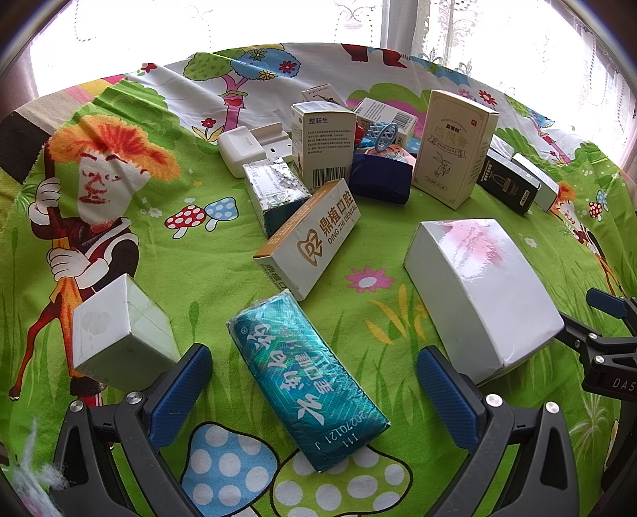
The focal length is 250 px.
[request] I'd like to know which is nearer the camera: the spot at (189, 449) or the spot at (249, 125).
[reply] the spot at (189, 449)
[request] Give the depth of the spot at (388, 258) relative to the camera.
[reply] 15.2 centimetres
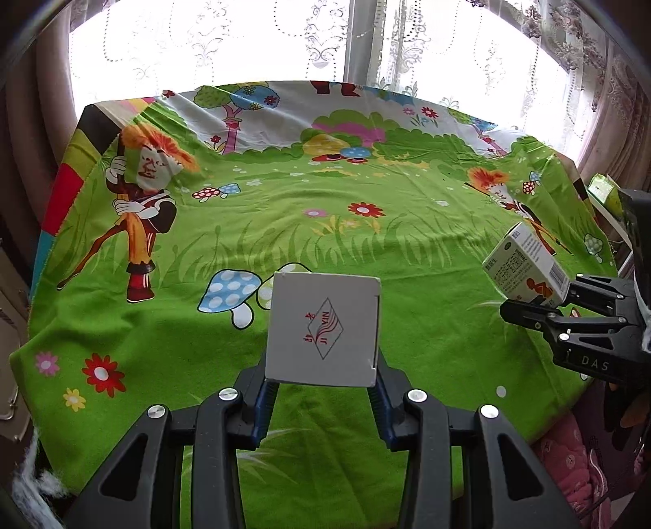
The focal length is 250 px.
[request] I'd like to know which is nearer the camera: the spot at (363, 81) or the spot at (350, 382).
[reply] the spot at (350, 382)
[request] Give the depth of the spot at (140, 186) relative to the camera.
[reply] 22.3 centimetres
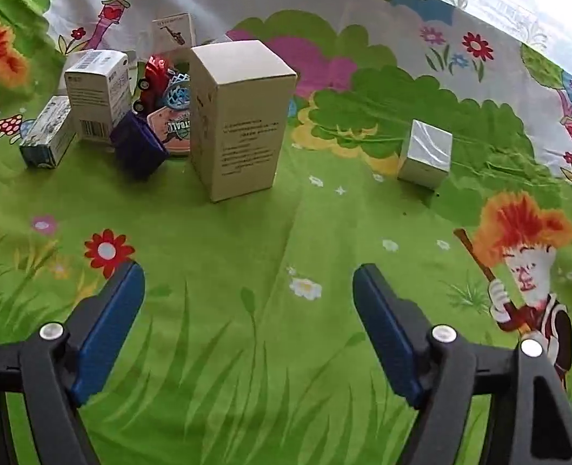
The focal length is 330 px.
[request] I'd like to know which is nearer the camera: the spot at (174, 17) or the spot at (238, 433).
[reply] the spot at (238, 433)
[request] Give the depth of the spot at (57, 54) relative to the camera.
[reply] 26.5 centimetres
